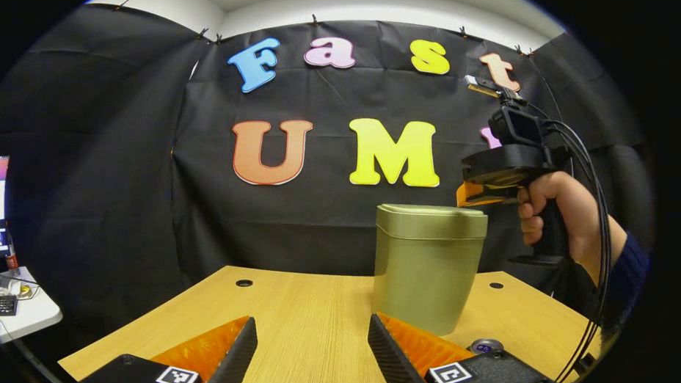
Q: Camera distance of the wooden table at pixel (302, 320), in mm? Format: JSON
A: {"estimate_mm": 416}
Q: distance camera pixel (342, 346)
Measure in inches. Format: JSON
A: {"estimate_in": 12.9}
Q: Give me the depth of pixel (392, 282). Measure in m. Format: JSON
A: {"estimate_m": 0.354}
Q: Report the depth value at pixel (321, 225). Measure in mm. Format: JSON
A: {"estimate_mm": 794}
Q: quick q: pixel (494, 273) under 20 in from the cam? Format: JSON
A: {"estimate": false}
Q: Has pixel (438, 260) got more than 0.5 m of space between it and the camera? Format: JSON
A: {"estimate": false}
